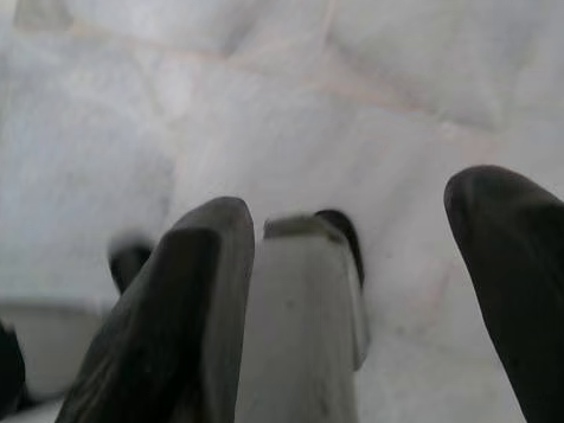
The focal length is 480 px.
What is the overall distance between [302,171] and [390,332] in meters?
0.245

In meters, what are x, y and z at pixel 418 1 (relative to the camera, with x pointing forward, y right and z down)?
(0.605, 0.178, -0.275)

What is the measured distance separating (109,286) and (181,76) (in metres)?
0.312

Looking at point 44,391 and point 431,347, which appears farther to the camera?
point 431,347

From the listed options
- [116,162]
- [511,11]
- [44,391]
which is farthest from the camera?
[116,162]

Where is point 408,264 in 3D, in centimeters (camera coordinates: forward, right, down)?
(62.2, 16.5, 7.0)

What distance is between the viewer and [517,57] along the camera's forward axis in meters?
0.591

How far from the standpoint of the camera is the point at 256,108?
2.089 feet

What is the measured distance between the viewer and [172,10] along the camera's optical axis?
2.153 ft

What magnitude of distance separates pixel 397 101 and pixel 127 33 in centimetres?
38.9

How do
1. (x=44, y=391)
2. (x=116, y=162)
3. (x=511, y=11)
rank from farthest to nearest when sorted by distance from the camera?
1. (x=116, y=162)
2. (x=511, y=11)
3. (x=44, y=391)

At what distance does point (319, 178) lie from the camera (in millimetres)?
626

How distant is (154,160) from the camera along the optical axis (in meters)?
0.664

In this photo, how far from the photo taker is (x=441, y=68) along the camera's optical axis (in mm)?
603

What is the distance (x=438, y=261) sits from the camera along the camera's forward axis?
24.21 inches

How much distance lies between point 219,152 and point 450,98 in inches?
12.32

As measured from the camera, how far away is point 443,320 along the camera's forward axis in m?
0.622

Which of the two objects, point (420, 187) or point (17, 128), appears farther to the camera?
point (17, 128)

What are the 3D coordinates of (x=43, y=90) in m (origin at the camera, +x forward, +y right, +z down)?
(0.692, -0.346, -0.176)

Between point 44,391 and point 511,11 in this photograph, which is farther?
point 511,11

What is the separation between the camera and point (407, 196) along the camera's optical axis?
2.006ft

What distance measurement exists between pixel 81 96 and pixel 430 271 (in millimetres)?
544

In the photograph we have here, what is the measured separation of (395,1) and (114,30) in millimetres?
392
